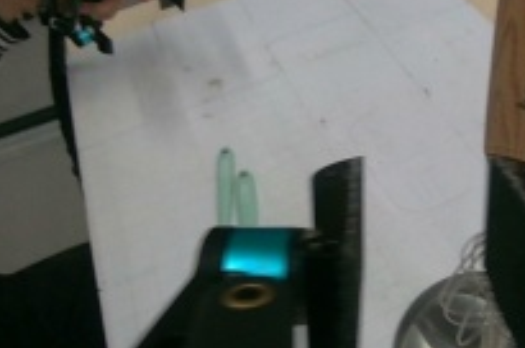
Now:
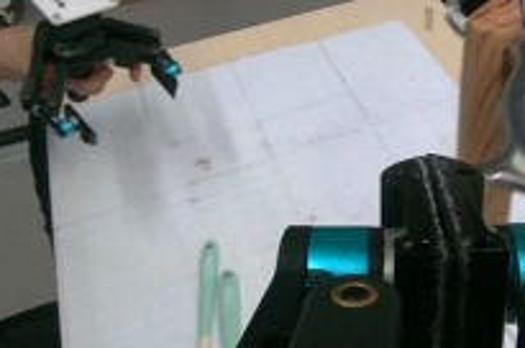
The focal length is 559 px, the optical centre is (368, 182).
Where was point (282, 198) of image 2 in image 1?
[293, 106]
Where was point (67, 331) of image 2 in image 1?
[96, 234]
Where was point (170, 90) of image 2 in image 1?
[178, 3]
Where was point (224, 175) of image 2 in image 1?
[236, 91]
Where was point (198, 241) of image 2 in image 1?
[214, 149]
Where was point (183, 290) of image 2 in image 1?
[202, 191]
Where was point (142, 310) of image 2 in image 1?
[164, 211]
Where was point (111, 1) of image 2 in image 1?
out of view
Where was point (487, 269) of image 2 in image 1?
on the gripper
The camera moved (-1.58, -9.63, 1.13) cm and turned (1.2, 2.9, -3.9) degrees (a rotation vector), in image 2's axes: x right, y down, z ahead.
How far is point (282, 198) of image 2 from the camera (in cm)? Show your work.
Match in image 1: (293, 106)
Lens distortion: small
Without the rotation = (293, 106) rotated by (-1.2, -2.9, 3.9) degrees = (269, 111)
Disparity in y = 111 - 198 = -87 px
Pixels from centre = 111 - 182 = -71 px
Depth = (focal length · move down - pixels from centre · move ahead) / disparity = (559 · (-9.63) - (-71) · 1.13) / (-87) = (-5383.17 - (-80.23)) / (-87) = -5302.94 / (-87) = 61.0 cm
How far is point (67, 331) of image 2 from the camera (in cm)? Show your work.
Match in image 1: (96, 234)
Lens distortion: small
Without the rotation = (96, 234) rotated by (-1.2, -2.9, 3.9) degrees = (56, 227)
Disparity in y = 227 - 331 = -104 px
Pixels from centre = 227 - 182 = 45 px
Depth = (focal length · move down - pixels from centre · move ahead) / disparity = (559 · (-9.63) - 45 · 1.13) / (-104) = (-5383.17 - 50.85) / (-104) = -5434.02 / (-104) = 52.3 cm
